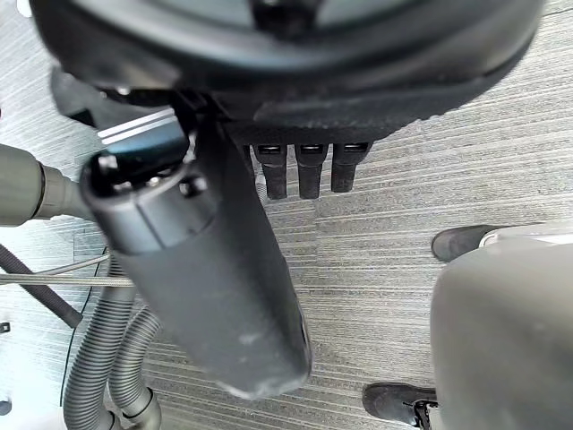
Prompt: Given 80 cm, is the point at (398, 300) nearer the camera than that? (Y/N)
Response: Y

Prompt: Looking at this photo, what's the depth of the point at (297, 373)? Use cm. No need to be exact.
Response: Roughly 8 cm.

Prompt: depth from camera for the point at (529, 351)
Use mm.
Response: The point at (529, 351) sits about 146 mm away.

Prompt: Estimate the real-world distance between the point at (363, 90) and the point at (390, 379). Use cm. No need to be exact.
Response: They're about 68 cm apart.

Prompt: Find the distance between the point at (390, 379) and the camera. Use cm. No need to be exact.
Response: I'd estimate 58 cm.

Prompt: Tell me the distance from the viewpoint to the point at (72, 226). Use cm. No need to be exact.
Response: Estimated at 92 cm.

